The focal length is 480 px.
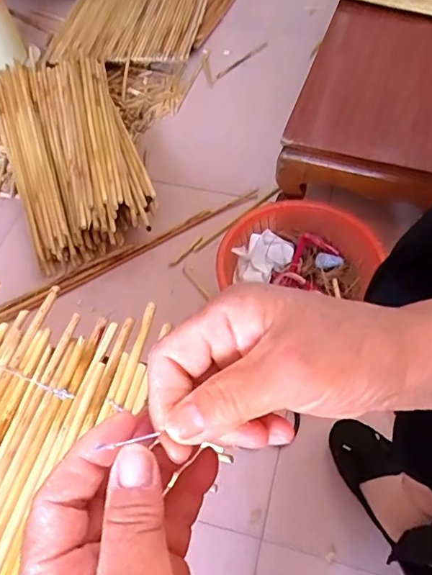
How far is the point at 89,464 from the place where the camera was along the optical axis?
190 mm

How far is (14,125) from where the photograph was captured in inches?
40.03

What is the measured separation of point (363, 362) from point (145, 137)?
1.017m

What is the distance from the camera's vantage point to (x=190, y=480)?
0.737ft

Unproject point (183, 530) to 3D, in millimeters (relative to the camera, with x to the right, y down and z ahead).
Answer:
(-15, 111, 218)

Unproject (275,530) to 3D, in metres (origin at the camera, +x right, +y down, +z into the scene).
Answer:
(0.080, 0.327, 0.646)

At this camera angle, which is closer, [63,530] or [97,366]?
[63,530]

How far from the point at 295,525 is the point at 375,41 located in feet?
2.956

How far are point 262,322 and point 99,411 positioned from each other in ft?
0.900

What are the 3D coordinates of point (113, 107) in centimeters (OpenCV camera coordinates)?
(-21.8, -38.3, 103.4)

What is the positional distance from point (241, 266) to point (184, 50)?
657mm

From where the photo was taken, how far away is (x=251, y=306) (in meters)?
0.201

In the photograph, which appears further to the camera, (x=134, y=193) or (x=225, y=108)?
(x=225, y=108)

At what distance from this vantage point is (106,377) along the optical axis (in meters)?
0.441

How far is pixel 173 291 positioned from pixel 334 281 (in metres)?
0.279

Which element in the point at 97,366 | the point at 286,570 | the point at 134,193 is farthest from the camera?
the point at 134,193

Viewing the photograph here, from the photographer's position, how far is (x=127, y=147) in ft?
3.149

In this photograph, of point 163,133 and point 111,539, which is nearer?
point 111,539

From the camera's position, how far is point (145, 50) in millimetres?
1178

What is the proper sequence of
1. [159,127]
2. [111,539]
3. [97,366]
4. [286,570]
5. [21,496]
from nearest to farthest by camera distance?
[111,539]
[21,496]
[97,366]
[286,570]
[159,127]

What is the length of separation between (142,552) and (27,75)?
1169 millimetres

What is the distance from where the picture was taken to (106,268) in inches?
35.18

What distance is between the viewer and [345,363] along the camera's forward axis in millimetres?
186
